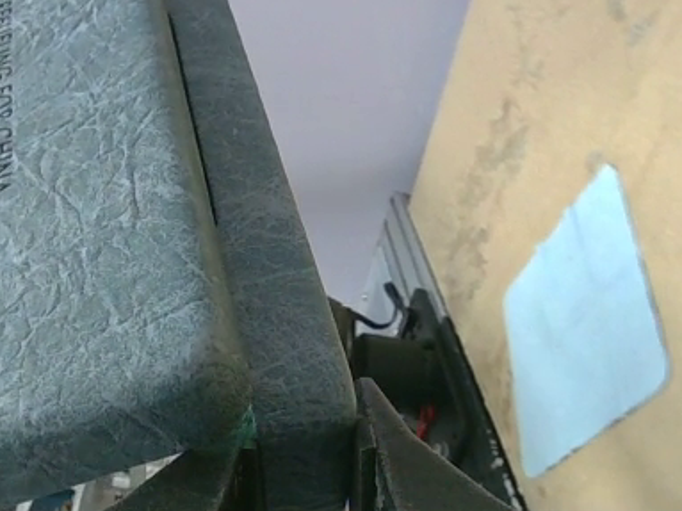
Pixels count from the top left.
Q: Which object, pixel 136,209 or pixel 287,221, has more distance to the camera?
A: pixel 287,221
B: pixel 136,209
A: A
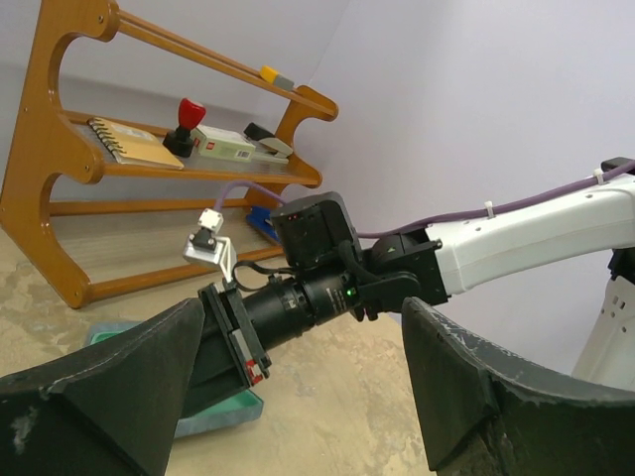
Q: Which object, pixel 413,129 or pixel 14,297, has more distance to the camera?
A: pixel 14,297
B: pixel 413,129
A: B
